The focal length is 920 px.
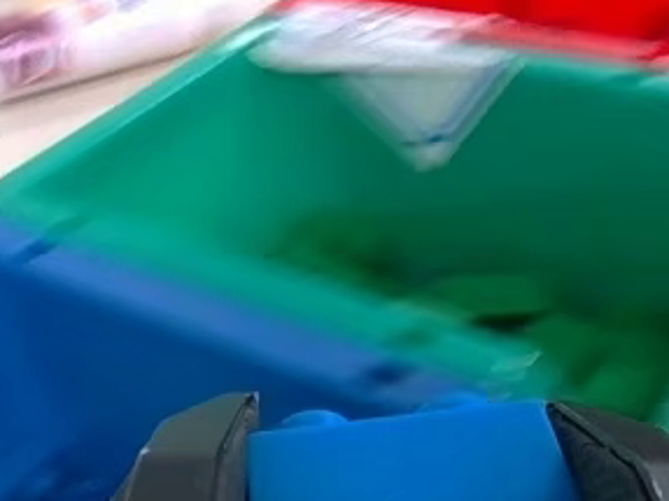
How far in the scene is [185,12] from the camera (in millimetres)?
480

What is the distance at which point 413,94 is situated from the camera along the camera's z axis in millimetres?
278

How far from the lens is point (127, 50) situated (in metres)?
0.47

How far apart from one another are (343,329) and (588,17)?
10.21 inches

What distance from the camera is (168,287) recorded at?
18.8 cm

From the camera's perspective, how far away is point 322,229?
0.969ft

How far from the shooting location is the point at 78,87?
48.5 cm

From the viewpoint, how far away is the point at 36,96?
485 mm

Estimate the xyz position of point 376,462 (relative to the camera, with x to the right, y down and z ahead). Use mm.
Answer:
(4, 20, 86)

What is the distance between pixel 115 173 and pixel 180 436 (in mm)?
182

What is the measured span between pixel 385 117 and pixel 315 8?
0.143ft

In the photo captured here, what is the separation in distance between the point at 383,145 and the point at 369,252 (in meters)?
0.03

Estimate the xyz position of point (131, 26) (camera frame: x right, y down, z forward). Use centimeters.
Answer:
(-10.0, -11.0, 47.3)

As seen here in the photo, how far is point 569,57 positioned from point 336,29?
0.245 feet

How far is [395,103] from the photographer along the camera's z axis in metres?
0.28

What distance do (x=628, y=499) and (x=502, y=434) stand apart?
0.65 inches

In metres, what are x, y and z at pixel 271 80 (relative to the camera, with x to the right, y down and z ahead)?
(-0.019, -0.052, 0.294)

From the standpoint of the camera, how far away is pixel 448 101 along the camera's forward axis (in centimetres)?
27.1
